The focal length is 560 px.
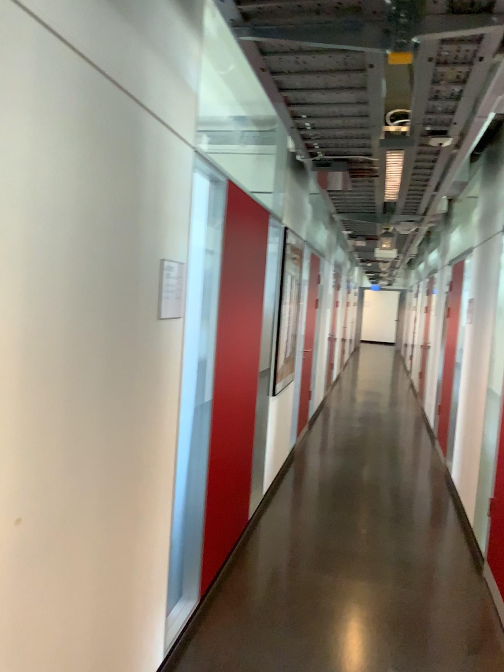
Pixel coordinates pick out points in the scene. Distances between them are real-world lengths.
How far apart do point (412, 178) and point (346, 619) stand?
7.91 feet

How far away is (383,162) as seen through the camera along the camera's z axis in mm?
2893

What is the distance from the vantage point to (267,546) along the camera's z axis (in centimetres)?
355

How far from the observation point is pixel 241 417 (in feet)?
10.8

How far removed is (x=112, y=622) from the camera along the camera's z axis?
179cm

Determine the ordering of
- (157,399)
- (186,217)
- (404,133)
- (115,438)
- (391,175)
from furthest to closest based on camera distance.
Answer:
(391,175) > (404,133) > (186,217) > (157,399) > (115,438)

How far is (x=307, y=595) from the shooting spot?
2.98 metres

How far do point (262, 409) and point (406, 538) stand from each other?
51.2 inches

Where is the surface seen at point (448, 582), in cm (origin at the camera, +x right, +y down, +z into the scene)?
(115, 148, 325)

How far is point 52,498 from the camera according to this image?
1.38m

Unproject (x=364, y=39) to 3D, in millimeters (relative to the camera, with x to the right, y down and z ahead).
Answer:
(306, -776, 1501)

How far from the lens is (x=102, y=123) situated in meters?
1.47

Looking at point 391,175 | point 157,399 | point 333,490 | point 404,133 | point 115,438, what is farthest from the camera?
point 333,490

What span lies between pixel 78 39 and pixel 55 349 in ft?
2.42

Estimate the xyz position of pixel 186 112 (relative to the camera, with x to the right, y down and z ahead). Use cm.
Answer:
(-24, -79, 204)

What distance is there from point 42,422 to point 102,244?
1.65 feet

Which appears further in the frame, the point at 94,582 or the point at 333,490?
the point at 333,490

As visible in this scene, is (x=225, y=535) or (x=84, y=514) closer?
(x=84, y=514)

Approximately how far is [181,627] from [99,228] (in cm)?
191

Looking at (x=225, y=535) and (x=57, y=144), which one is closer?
(x=57, y=144)

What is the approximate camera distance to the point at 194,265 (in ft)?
7.97

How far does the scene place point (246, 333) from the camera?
332 centimetres

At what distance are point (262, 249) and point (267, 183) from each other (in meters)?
0.77
